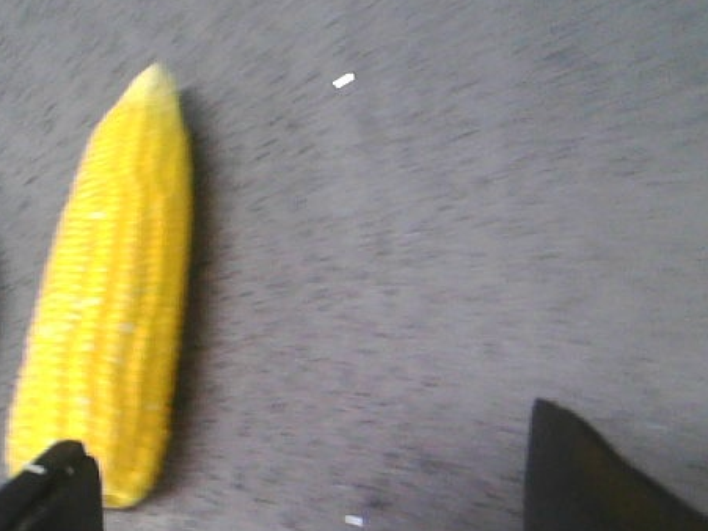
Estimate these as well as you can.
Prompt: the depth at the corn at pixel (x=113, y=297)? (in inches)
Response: 10.2

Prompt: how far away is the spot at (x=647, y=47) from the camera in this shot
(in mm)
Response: 345

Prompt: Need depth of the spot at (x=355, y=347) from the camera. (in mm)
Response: 292

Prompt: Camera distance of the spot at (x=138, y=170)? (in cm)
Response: 28.9

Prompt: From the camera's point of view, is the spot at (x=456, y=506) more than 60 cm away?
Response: no

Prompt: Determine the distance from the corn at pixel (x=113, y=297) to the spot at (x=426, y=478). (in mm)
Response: 124

